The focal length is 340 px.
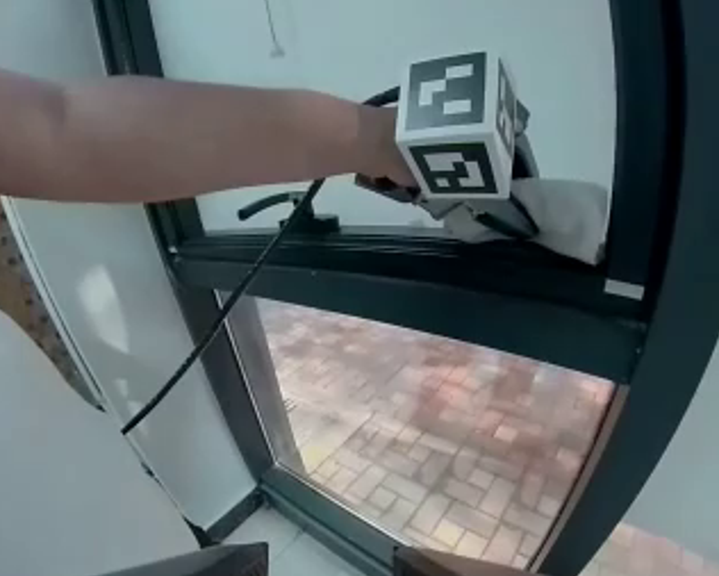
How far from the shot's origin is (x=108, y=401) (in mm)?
636

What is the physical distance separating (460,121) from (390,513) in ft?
3.835

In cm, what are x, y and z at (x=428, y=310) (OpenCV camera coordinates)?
(7.7, 2.4, 38.1)

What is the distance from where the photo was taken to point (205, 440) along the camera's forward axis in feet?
2.755

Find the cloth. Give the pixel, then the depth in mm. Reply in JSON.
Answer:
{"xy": [574, 219], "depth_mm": 285}

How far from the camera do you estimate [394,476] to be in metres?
1.131

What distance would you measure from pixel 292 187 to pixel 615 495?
58.9 cm

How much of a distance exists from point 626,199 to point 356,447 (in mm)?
1278

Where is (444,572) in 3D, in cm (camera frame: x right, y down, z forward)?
(2.1, 6.4, 6.0)

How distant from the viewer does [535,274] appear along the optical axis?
0.302 meters

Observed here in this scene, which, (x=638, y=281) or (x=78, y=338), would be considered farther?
(x=78, y=338)

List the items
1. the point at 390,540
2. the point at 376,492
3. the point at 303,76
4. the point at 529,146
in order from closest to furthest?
the point at 529,146 → the point at 303,76 → the point at 390,540 → the point at 376,492

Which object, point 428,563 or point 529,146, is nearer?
point 428,563

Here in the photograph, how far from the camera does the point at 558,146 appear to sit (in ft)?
1.059

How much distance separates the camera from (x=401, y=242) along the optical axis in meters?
0.390

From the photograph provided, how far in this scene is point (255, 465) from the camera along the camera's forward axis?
37.77 inches

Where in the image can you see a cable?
[176, 379]

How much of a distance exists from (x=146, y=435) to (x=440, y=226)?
0.810 meters

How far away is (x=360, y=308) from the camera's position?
443 mm
